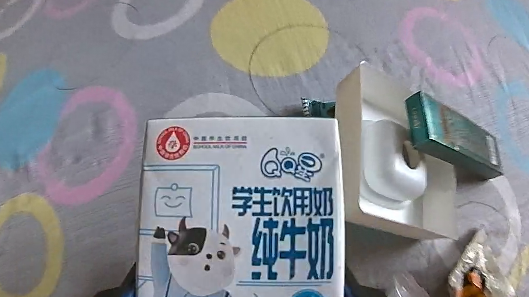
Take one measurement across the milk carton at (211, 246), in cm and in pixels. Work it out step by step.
True span: about 6.2 cm
Edge pixels: (138, 245), (343, 249)
Span in pixels = sqrt((343 - 138)^2 + (249 - 245)^2) = 205 px
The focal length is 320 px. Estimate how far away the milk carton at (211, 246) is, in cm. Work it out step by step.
Distance = focal length * true span / span in pixels = 320 * 6.2 / 205 = 9.7 cm
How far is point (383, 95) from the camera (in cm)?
19.1
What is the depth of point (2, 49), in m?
0.302
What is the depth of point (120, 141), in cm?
24.9
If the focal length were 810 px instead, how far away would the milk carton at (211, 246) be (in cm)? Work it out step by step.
Distance = focal length * true span / span in pixels = 810 * 6.2 / 205 = 24.5 cm
